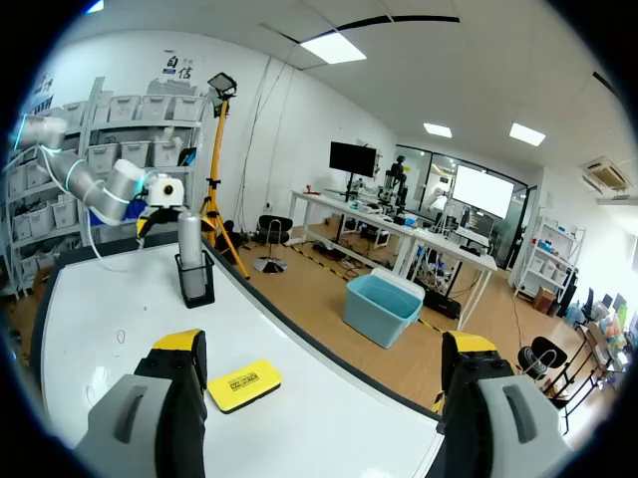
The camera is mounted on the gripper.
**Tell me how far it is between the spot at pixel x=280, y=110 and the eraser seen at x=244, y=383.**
10.4ft

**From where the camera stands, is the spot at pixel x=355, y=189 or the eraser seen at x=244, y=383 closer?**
The eraser seen at x=244, y=383

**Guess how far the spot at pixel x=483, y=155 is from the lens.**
13.0ft

